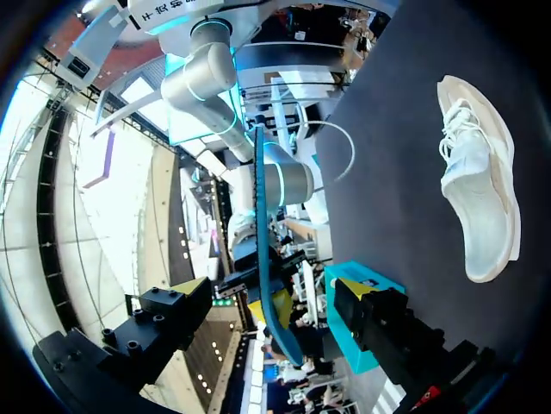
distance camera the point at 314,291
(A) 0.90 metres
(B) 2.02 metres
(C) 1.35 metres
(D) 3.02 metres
B
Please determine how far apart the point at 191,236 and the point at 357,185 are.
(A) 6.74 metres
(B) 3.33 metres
A
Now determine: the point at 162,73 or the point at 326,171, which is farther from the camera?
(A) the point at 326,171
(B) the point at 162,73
B
